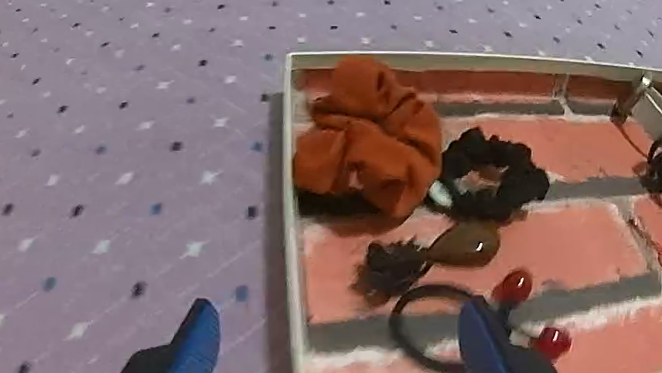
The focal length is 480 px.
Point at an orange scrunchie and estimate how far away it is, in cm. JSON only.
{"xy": [375, 140], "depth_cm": 22.1}
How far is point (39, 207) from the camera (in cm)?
25.2
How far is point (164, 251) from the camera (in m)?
0.234
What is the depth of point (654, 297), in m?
0.218
